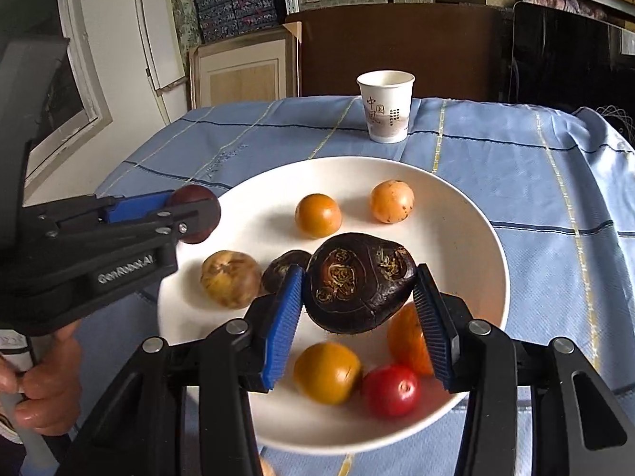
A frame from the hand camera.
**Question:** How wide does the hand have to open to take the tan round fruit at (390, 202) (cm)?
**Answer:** 3.8

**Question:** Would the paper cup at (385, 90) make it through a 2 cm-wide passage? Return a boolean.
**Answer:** False

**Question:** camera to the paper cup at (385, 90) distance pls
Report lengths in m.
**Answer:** 0.335

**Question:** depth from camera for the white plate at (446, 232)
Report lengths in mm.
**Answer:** 234

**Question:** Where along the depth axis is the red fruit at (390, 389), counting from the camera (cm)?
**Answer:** 12.3

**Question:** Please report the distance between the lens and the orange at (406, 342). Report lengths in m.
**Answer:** 0.141

